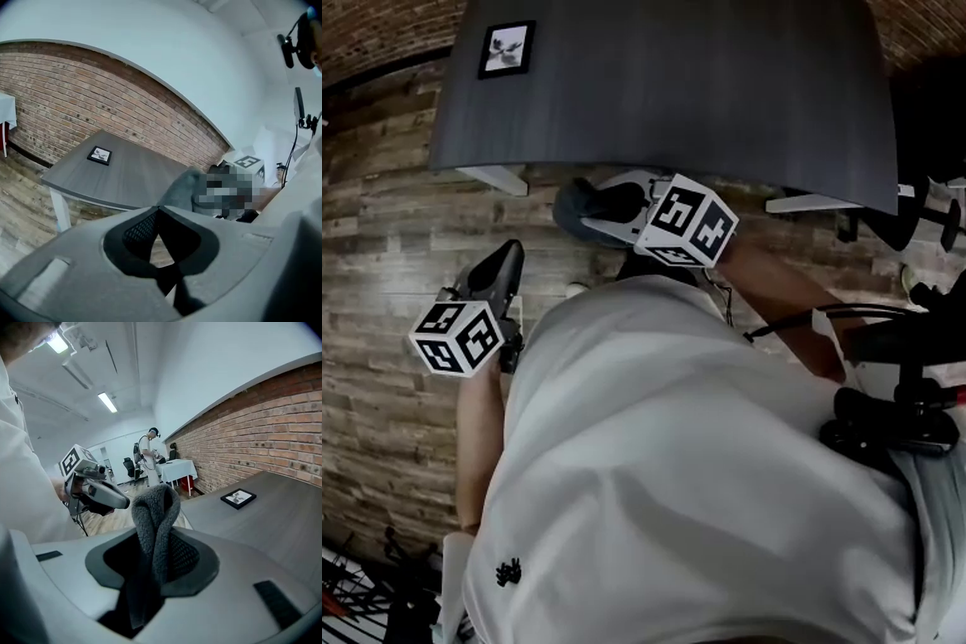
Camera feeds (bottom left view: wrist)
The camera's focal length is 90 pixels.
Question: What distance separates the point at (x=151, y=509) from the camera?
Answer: 9.1 cm.

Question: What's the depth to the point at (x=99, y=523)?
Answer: 172.3 cm.

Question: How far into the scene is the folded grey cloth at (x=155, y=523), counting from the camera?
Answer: 9.0 cm.

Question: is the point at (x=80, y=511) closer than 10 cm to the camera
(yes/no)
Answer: No.

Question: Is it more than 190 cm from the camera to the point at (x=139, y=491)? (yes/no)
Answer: Yes.

